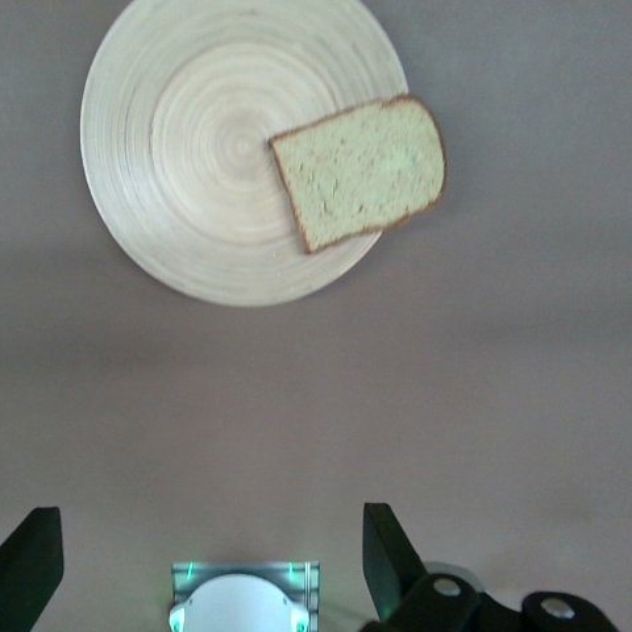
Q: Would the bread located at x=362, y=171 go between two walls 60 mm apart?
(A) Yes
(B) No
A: (B)
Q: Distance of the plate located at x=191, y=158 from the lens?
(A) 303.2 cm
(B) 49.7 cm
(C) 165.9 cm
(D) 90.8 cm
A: (B)
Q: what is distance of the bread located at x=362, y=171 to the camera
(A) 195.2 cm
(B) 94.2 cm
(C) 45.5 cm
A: (C)
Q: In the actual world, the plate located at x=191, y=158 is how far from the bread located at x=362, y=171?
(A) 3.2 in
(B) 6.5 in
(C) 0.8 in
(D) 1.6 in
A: (B)
